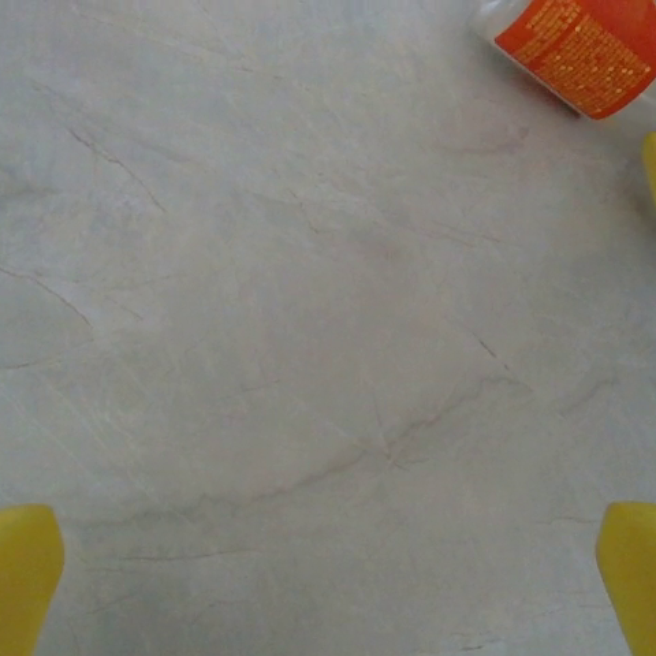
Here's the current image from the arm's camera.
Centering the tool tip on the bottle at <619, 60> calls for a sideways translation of 0.15 metres right.
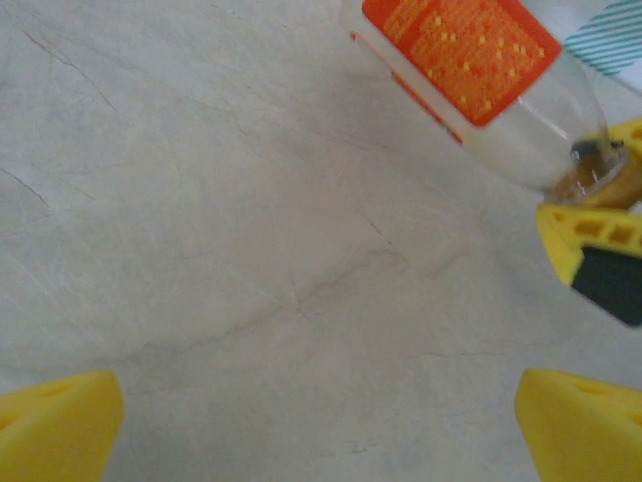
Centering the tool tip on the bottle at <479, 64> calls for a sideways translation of 0.07 metres right.
